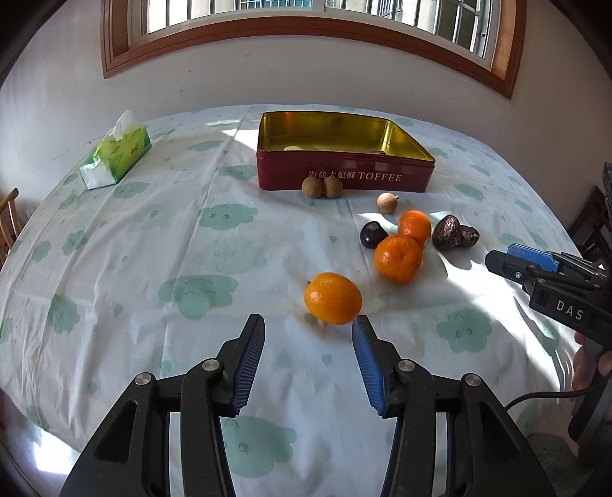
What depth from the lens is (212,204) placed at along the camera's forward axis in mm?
250

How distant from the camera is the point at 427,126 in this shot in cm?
52.9

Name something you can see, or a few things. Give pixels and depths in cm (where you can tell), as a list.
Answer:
- red TOFFEE tin [346, 178]: 26.8 cm
- dark plum [373, 235]: 20.9 cm
- white cloud-print cloth [153, 268]: 18.9 cm
- green tissue pack [115, 157]

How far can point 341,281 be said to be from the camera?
0.161m

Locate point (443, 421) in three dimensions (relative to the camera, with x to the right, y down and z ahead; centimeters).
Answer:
(9.9, 11.9, 12.0)

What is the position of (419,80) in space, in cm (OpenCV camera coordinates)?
(36.8, -58.7, 54.5)

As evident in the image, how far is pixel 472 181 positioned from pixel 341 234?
33.3 centimetres

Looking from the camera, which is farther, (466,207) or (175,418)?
(466,207)

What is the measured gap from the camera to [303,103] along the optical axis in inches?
24.78

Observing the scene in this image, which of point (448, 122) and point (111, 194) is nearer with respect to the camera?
point (111, 194)

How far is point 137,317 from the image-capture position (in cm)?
15.5

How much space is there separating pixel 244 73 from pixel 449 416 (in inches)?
32.36

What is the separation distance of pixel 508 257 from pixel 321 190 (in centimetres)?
20.1

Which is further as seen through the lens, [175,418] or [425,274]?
[425,274]

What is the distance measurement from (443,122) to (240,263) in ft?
2.869

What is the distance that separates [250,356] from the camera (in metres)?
0.089

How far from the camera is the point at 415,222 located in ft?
0.643

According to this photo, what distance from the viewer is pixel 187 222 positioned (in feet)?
0.753
